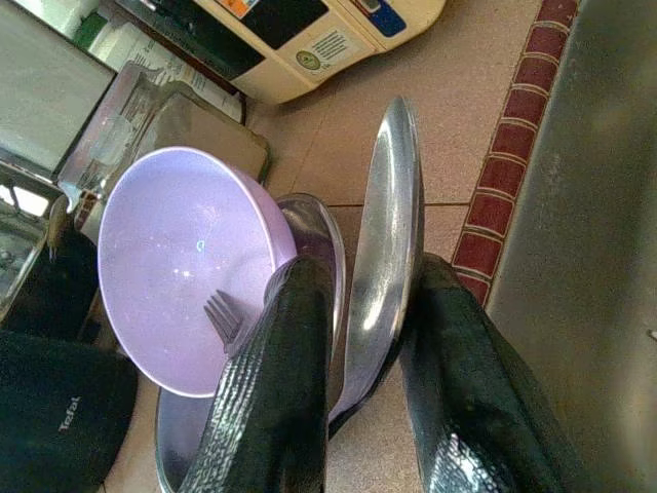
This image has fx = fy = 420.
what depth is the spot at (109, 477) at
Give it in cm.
38.0
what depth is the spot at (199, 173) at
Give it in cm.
24.3
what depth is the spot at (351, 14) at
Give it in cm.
24.9
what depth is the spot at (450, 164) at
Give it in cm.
21.5
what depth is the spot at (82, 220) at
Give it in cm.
52.2
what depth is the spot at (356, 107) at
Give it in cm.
31.3
